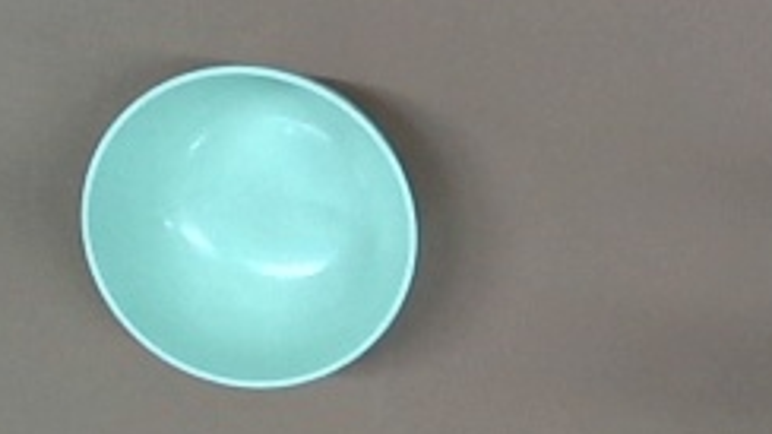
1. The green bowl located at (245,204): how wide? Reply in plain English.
It's about 134 millimetres across.
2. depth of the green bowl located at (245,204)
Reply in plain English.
Roughly 537 millimetres from the viewpoint.
